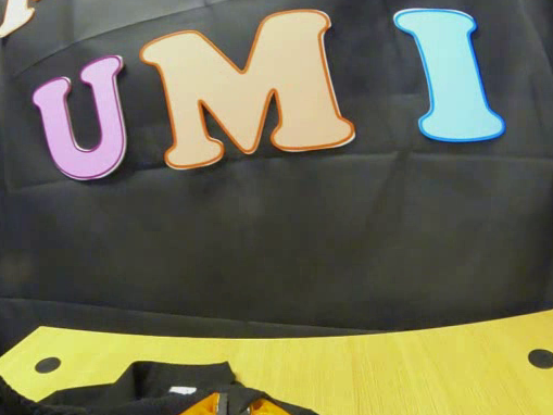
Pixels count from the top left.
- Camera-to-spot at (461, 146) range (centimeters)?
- 55cm.
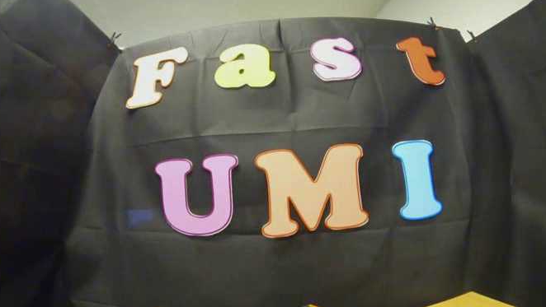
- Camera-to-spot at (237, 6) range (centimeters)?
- 158cm.
